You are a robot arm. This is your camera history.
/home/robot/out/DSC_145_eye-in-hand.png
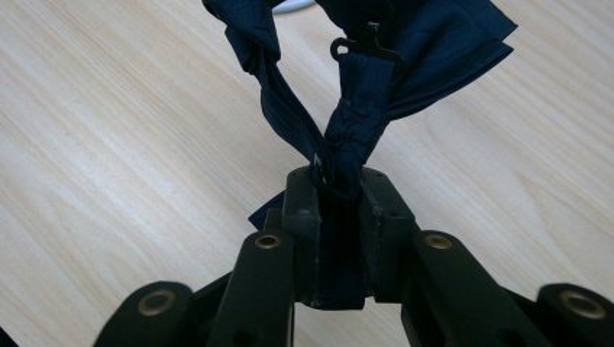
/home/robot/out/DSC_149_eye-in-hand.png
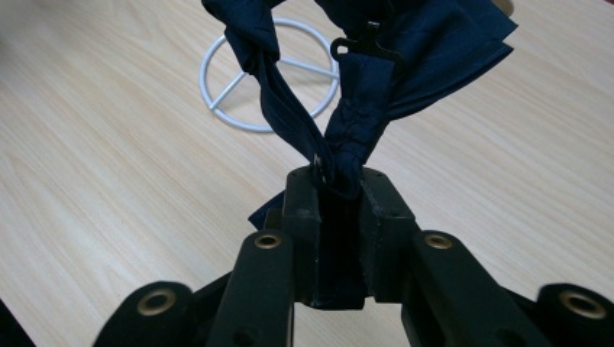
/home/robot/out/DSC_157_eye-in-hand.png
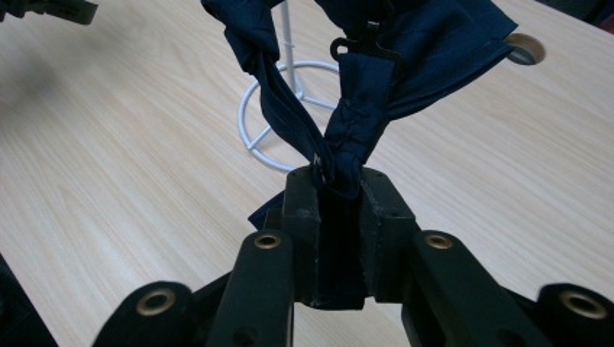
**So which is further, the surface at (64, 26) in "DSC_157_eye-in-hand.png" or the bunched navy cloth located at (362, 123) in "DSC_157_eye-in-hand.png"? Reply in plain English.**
The surface at (64, 26) in "DSC_157_eye-in-hand.png" is more distant.

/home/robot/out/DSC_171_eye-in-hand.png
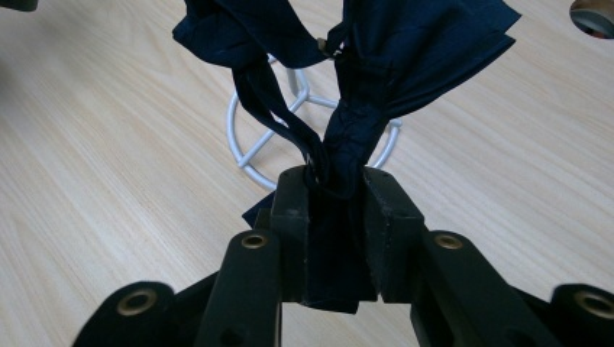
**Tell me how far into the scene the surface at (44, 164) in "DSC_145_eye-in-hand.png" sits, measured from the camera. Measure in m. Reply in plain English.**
Estimated at 0.183m.

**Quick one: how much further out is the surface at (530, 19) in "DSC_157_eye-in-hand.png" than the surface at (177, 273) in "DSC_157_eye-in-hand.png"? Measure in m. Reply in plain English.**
It's 0.114m deeper.

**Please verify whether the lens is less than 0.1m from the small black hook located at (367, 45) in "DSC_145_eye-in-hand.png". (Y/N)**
Y

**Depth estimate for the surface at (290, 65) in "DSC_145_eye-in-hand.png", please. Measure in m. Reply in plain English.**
The camera is 0.197m from the surface at (290, 65) in "DSC_145_eye-in-hand.png".

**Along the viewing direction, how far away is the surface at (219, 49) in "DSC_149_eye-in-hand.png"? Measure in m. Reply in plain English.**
Approximately 0.326m.

